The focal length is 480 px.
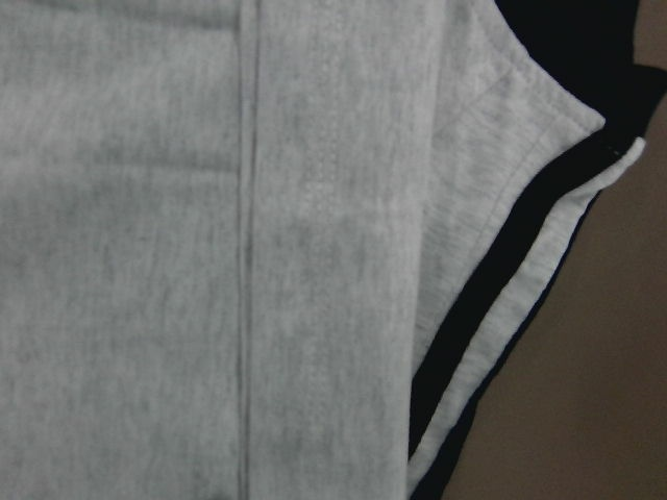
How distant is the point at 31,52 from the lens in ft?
0.392

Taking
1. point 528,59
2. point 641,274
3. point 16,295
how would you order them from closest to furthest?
1. point 16,295
2. point 528,59
3. point 641,274

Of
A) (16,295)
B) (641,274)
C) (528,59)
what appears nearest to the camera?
(16,295)

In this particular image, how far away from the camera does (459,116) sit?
0.480 ft

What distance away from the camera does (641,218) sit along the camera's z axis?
0.171m

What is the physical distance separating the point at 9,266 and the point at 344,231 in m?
0.087

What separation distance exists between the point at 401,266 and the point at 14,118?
0.108 meters

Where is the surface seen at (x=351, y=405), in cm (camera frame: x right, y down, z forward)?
(0.5, 4.6, 14.0)

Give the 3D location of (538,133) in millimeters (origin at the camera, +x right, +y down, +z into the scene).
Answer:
(64, -36, 151)

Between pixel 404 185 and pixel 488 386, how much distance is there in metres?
0.077

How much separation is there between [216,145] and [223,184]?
0.035 feet

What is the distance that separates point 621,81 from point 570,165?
32mm

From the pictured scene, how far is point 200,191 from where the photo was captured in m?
0.131

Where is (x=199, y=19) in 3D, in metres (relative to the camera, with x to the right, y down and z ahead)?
(-0.036, -0.060, 0.127)

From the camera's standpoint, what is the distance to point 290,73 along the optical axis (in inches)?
5.09

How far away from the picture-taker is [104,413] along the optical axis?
5.16 inches

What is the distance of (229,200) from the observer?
13.2cm

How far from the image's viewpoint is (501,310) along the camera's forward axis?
155 millimetres

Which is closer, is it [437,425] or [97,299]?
[97,299]

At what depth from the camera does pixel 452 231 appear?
15.0cm

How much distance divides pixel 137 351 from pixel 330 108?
0.085 m

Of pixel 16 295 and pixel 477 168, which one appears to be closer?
pixel 16 295

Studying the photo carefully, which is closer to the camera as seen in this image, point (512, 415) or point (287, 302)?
point (287, 302)
